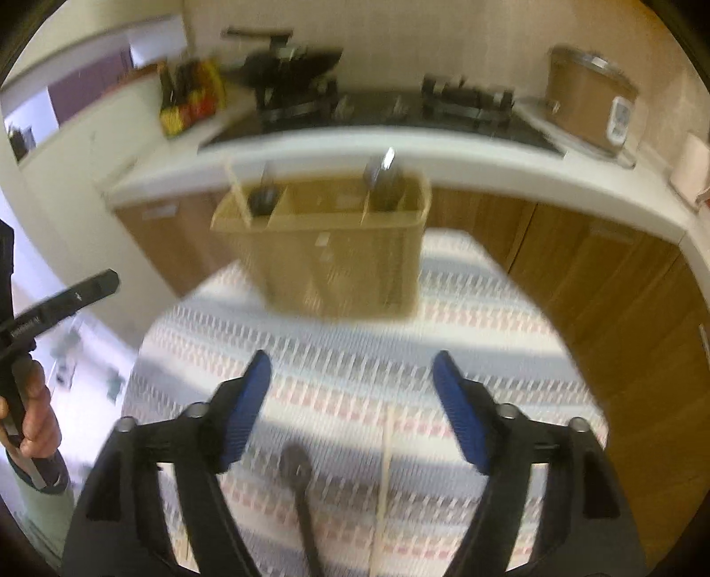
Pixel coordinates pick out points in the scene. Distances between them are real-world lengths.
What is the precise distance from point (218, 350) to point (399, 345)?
0.216 meters

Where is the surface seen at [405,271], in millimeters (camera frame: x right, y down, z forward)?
(45, -15, 236)

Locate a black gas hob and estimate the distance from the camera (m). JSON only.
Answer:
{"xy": [382, 111], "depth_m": 0.457}

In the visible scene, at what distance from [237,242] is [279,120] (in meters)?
0.411

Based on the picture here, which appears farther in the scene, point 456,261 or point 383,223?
point 456,261

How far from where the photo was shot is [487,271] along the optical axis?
1.065ft

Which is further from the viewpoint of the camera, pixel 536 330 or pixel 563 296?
pixel 563 296

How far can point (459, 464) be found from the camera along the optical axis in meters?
0.199

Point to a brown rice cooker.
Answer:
(590, 107)

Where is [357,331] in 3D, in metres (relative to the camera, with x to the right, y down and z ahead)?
(0.004, 0.047, 0.299)

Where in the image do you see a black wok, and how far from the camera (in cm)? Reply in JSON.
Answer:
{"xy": [289, 62], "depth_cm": 39.3}

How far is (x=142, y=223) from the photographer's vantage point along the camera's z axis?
55.4 centimetres

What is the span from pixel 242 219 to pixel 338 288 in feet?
0.398

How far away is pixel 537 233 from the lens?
40.2 centimetres

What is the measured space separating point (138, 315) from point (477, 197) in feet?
3.178

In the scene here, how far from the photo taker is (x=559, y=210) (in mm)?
350

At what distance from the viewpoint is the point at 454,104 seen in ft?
1.515

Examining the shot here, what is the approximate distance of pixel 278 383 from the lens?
0.271m

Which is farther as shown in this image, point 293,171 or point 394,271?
point 293,171

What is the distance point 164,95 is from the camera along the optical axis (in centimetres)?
52.3

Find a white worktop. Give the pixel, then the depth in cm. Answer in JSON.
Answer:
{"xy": [311, 142], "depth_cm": 37.9}

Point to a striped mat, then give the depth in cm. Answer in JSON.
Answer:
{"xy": [355, 355], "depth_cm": 28.2}
